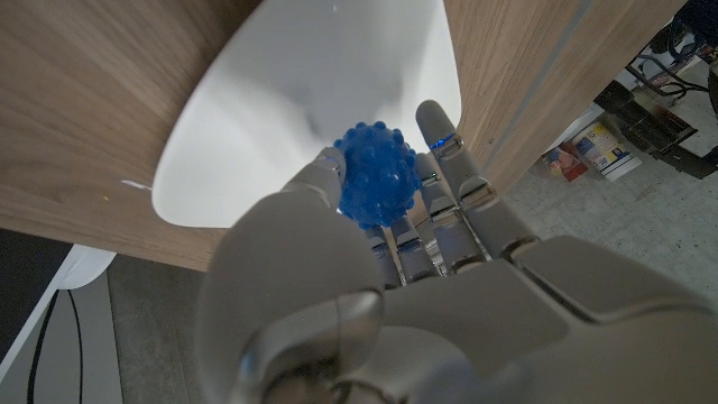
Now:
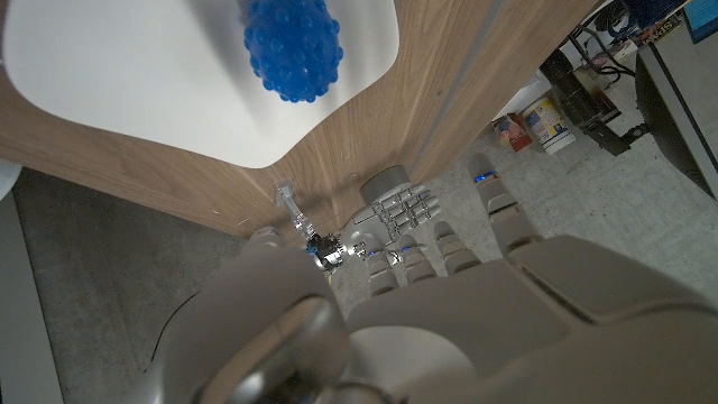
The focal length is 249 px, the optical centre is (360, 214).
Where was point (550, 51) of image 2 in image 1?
[605, 84]
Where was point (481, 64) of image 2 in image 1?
[534, 110]
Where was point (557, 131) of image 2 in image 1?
[617, 156]
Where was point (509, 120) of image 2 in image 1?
[559, 150]
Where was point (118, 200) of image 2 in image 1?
hidden
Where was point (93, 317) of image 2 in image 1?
[158, 364]
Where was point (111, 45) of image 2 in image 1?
[226, 165]
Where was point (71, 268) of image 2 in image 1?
[142, 317]
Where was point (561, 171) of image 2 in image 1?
[629, 198]
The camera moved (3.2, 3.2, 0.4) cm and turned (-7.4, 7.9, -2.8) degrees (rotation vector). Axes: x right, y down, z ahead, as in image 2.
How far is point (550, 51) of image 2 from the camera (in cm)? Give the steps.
Match in image 1: (605, 84)
Lens distortion: small, but non-square pixels can throw off triangulation
Depth ~ 49.6 cm
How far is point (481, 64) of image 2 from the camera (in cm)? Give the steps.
Match in image 1: (534, 110)
Lens distortion: small, but non-square pixels can throw off triangulation
Depth ~ 39.9 cm
